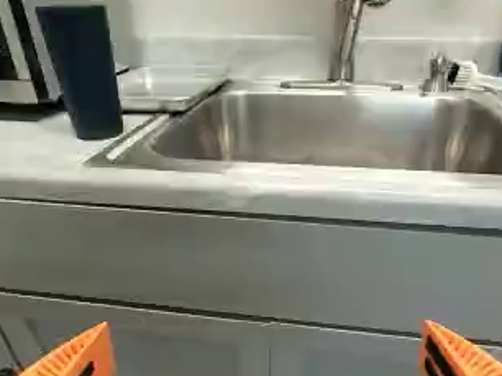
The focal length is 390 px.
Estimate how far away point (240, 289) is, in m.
0.533
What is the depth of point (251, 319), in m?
0.565
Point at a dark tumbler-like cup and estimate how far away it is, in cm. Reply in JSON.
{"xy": [77, 40], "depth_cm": 50.0}
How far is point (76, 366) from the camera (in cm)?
14.9
